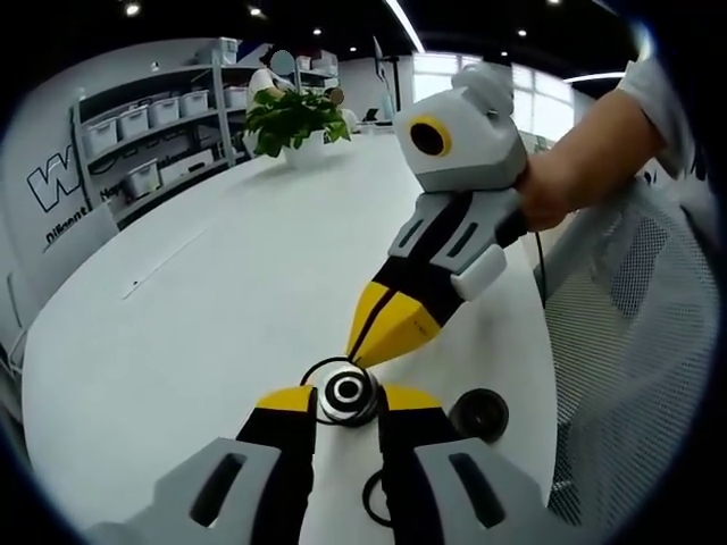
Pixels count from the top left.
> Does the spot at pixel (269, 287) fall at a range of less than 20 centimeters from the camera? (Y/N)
N
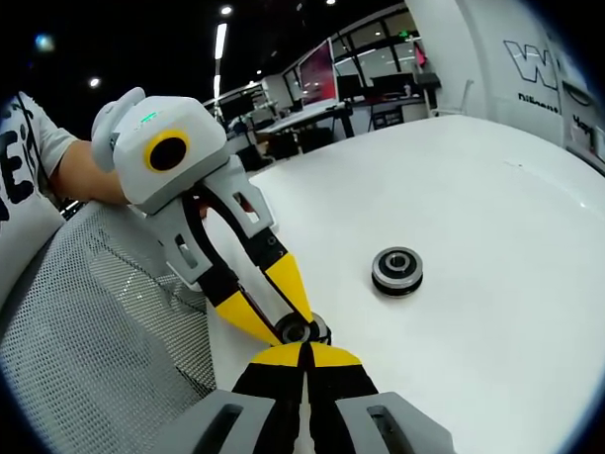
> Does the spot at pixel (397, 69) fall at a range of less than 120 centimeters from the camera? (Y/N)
N
